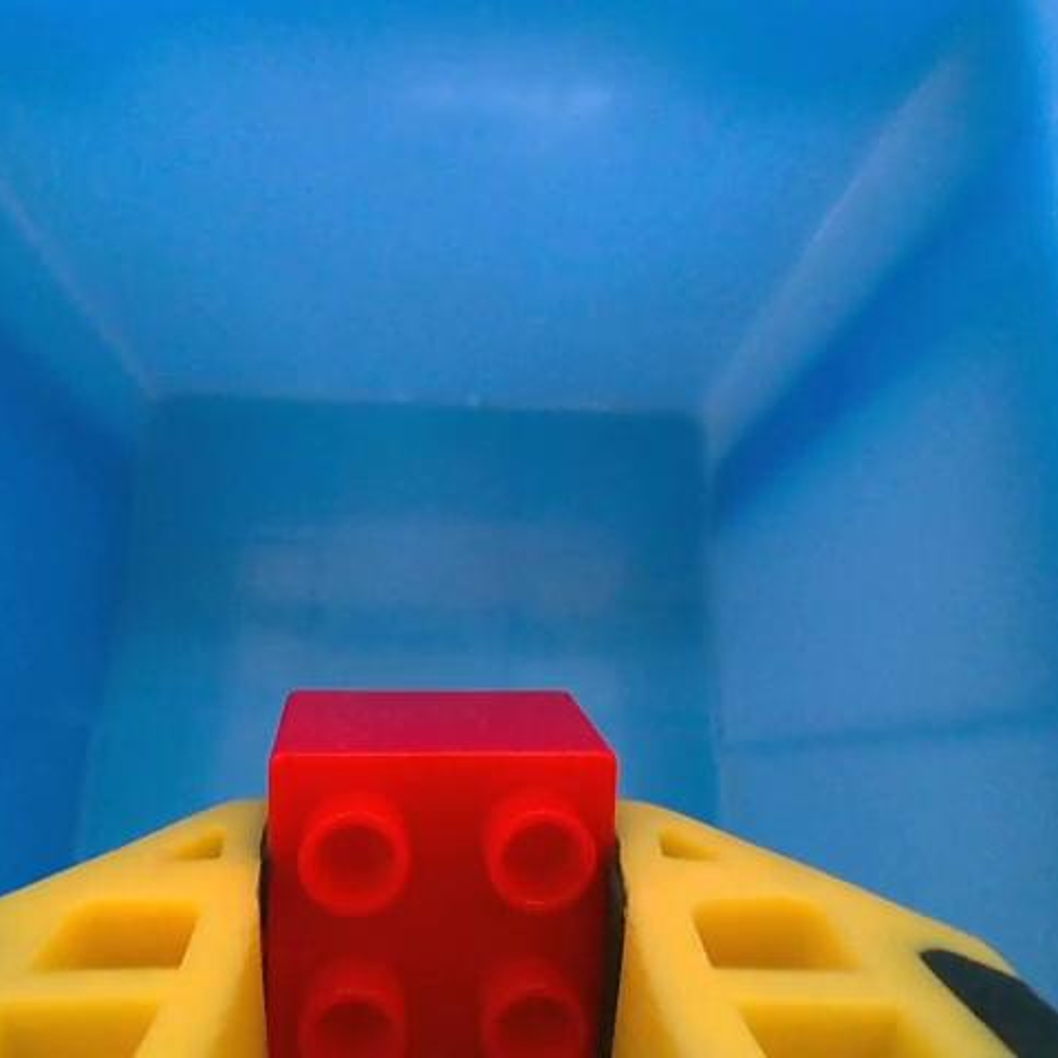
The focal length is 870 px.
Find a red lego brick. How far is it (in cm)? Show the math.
Position in the image: (439, 761)
Opposite edges: (263, 873), (611, 876)
Size in pixels = √((611 - 263)² + (876 - 873)²) = 348 px
Actual size ≈ 3.1 cm
Depth = focal length × actual size / size in pixels = 870 × 3.1 / 348 = 7.8 cm
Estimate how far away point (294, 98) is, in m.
0.120
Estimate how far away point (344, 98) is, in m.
0.121
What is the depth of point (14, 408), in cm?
14.1
